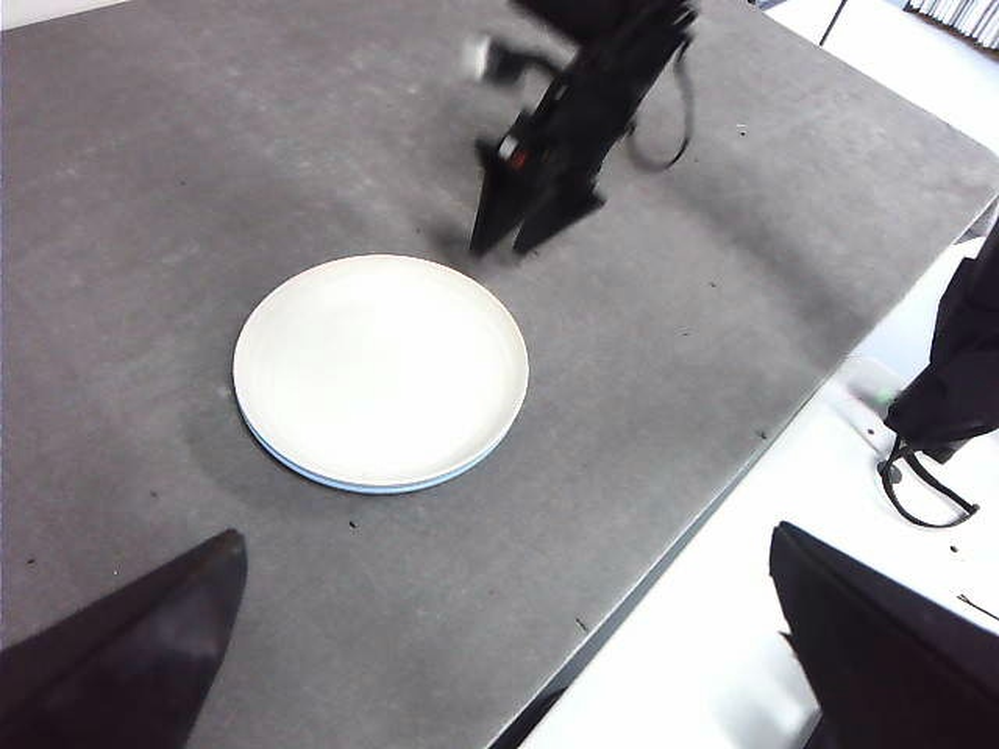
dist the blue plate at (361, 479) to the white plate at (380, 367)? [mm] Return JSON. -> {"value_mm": 91}
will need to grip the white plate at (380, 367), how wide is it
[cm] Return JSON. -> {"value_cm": 20.7}
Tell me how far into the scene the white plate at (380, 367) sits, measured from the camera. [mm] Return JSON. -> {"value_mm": 517}
